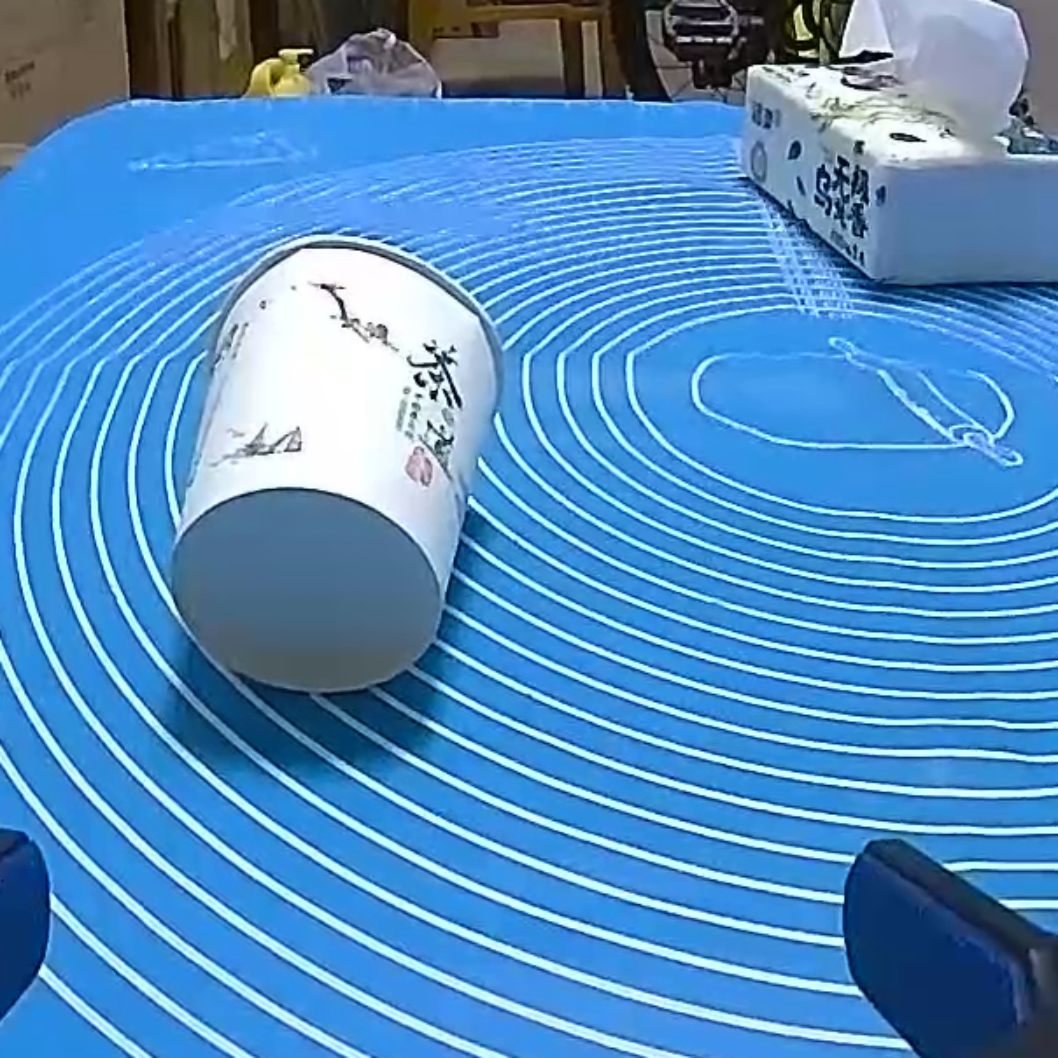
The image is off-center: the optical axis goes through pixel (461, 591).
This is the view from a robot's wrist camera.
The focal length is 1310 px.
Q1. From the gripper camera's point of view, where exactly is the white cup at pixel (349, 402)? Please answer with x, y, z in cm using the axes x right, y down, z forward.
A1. (-2.0, -2.5, 23.9)

